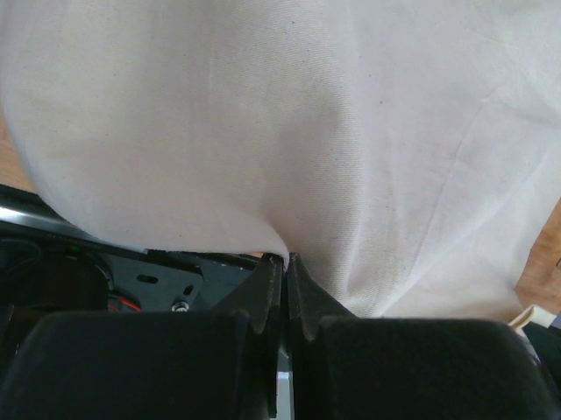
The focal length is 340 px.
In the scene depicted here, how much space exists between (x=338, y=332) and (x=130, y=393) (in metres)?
0.02

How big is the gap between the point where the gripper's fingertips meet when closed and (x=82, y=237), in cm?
16.7

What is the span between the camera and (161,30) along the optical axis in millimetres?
186

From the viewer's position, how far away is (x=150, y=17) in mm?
184

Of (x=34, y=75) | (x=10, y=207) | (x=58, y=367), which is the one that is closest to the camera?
(x=58, y=367)

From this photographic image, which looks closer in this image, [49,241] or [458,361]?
[458,361]

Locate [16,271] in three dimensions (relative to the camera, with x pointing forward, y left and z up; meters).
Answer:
(0.219, 0.175, -0.038)

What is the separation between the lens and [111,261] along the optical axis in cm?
24.7

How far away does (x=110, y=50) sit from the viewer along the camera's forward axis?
0.590 feet

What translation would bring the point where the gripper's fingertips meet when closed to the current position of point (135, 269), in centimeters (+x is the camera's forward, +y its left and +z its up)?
(11.2, 11.5, -2.5)

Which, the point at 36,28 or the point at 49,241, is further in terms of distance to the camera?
the point at 49,241

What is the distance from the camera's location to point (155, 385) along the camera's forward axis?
3.0 centimetres

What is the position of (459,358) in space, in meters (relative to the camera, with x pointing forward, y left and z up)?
(0.031, -0.016, -0.013)

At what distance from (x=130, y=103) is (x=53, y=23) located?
0.05 metres

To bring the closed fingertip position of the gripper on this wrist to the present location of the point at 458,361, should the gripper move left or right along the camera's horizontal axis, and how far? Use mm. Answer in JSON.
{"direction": "right", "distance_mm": 17}

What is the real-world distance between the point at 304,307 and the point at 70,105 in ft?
0.54

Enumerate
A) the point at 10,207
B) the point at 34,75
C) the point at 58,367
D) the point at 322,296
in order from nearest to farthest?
the point at 58,367, the point at 322,296, the point at 34,75, the point at 10,207

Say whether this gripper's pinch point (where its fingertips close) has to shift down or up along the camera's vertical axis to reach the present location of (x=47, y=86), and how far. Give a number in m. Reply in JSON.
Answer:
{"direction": "up", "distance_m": 0.082}

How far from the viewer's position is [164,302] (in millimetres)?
282

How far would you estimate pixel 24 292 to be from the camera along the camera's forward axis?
0.19 m

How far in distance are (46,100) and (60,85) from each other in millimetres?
10

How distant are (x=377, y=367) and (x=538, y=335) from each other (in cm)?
46.4

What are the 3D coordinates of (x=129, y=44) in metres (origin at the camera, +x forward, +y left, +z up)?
(0.183, 0.084, 0.091)

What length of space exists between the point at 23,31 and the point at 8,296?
147 mm

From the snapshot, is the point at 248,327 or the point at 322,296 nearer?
the point at 248,327

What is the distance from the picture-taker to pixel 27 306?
14.4 centimetres

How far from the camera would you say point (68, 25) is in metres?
0.17
